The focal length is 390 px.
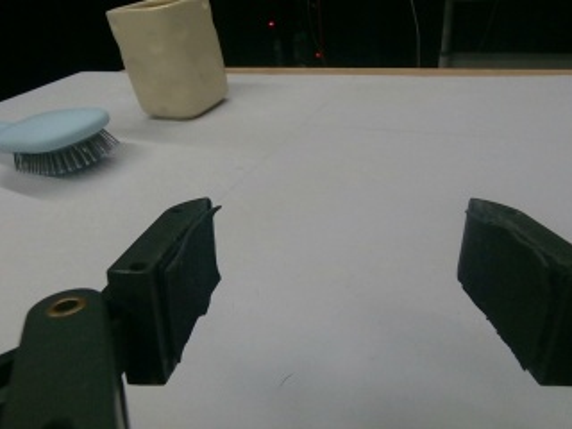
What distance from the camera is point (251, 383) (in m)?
0.15

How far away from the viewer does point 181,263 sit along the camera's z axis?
78mm

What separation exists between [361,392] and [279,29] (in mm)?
1972

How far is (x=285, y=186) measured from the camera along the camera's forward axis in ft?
0.89

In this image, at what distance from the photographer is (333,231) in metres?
0.22

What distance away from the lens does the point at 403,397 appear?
13.8 cm

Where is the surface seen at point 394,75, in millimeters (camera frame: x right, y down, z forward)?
(124, -159, 437)

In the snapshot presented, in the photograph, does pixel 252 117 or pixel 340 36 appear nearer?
pixel 252 117

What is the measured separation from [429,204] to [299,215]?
0.260 feet

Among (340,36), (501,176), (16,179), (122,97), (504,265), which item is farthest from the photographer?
(340,36)

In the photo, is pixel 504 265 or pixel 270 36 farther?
pixel 270 36

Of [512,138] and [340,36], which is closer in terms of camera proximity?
[512,138]

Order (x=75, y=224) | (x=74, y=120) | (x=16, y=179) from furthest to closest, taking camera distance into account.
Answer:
1. (x=16, y=179)
2. (x=74, y=120)
3. (x=75, y=224)

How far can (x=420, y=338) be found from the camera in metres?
0.16

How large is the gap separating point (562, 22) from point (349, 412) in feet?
5.50

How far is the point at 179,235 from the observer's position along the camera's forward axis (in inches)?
3.21

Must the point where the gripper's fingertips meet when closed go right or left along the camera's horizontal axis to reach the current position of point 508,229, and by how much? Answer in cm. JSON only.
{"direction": "right", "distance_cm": 3.2}

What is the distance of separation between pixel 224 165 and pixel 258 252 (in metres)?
0.12

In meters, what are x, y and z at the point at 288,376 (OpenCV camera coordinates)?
(0.001, 0.063, 0.152)

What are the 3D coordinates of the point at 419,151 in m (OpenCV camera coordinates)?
(0.099, -0.047, 0.284)

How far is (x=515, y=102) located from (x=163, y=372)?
36.3 cm

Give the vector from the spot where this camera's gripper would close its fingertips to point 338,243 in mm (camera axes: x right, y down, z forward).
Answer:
(14, 10, 101)

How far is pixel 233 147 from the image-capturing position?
34.0 cm

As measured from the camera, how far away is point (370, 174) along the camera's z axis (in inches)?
10.53

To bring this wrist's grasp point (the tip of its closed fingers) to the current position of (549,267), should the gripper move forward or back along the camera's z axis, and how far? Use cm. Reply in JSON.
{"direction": "back", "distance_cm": 4.3}

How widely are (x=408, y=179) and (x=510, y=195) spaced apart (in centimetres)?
6.2

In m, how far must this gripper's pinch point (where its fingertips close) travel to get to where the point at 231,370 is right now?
0.08
